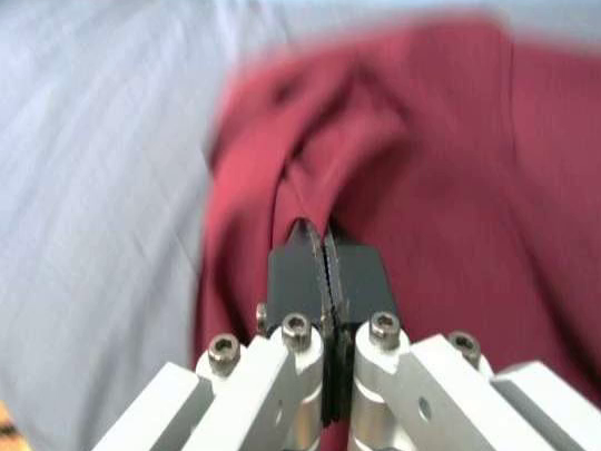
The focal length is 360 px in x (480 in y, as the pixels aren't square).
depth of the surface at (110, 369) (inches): 13.7
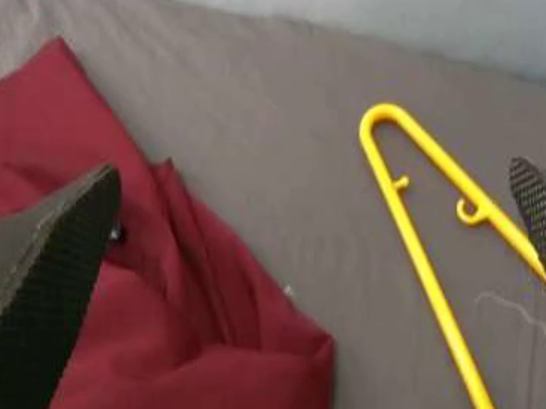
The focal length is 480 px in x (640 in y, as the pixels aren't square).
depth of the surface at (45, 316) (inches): 3.4
